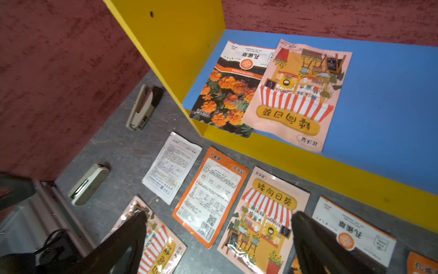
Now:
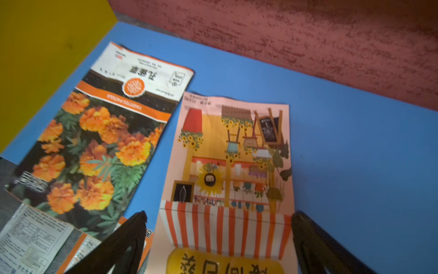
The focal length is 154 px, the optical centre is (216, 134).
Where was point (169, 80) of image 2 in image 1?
[268, 58]
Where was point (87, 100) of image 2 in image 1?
[220, 74]
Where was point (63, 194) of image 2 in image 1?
[219, 118]
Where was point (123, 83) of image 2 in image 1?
[239, 62]
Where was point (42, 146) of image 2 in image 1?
[202, 97]
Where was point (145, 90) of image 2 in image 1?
[253, 65]
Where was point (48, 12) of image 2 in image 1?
[205, 27]
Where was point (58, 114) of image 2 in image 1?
[207, 81]
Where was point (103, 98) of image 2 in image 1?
[229, 71]
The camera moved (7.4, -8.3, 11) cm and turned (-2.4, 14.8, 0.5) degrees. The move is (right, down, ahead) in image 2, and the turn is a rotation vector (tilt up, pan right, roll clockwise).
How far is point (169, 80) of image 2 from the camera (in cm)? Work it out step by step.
In image 1: (268, 58)
Lens distortion: small, but non-square pixels can throw off triangulation
Estimated depth ≈ 17.6 cm
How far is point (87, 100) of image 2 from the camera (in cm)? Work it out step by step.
In image 1: (220, 74)
Lens distortion: small, but non-square pixels can throw off triangulation
Estimated depth ≈ 16.7 cm
